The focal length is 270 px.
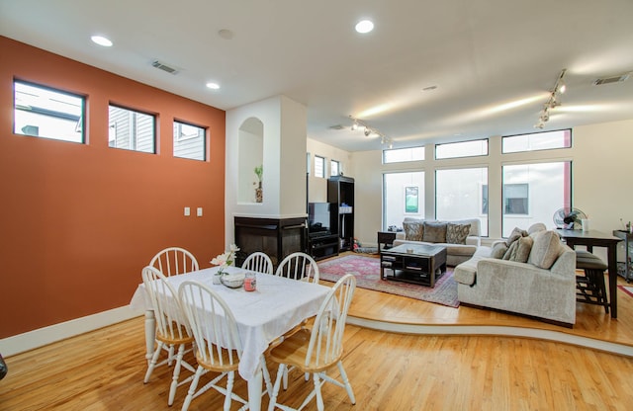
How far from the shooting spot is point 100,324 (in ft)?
10.2

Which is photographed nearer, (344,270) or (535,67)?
(535,67)

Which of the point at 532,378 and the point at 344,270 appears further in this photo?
the point at 344,270

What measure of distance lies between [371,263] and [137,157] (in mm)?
4657

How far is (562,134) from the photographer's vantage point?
18.4 feet

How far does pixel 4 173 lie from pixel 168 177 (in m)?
1.49

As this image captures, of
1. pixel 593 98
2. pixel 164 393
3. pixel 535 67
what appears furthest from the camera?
pixel 593 98

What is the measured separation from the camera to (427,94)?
12.6ft

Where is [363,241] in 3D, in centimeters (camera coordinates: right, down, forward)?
(138, 106, 801)

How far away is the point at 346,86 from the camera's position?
3600 mm

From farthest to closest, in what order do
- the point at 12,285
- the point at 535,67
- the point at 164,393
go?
the point at 535,67 > the point at 12,285 > the point at 164,393

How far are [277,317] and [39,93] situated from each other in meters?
3.43

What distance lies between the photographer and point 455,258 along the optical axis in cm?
561

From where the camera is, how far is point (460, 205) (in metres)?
6.74

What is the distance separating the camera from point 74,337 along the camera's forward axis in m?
2.90

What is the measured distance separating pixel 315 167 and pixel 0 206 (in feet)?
17.2

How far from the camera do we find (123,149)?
131 inches

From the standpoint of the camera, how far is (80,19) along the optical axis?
2.30 meters

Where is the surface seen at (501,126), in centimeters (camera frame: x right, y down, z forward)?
(370, -157, 543)

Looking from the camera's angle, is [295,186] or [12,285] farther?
[295,186]

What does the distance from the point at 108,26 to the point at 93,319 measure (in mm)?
3013

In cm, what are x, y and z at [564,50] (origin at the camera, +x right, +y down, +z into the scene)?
(247, -155, 272)

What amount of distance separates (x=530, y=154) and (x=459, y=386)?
561 centimetres
